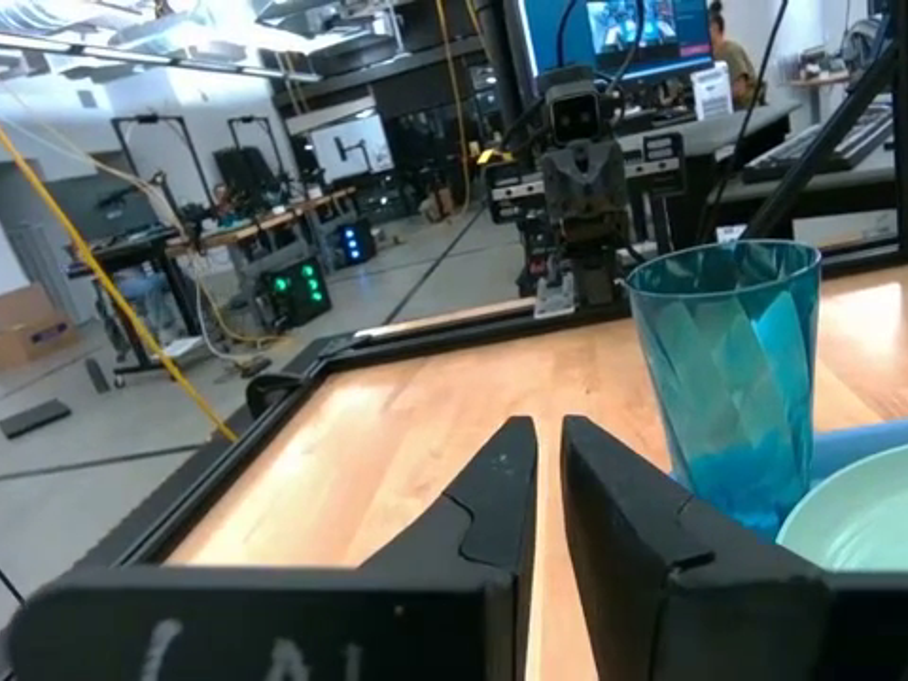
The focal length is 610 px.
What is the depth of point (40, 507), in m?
2.86
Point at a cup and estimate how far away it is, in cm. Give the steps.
Position in the image: (725, 296)
Opposite edges: (653, 385), (812, 391)
Apparent size = sqrt((812 - 653)**2 + (391 - 385)**2) = 159 px
Physical size ~ 7.4 cm
Distance from the camera = focal length * physical size / apparent size = 610 * 7.4 / 159 = 28.4 cm
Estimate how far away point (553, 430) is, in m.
0.52
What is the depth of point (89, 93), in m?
5.34
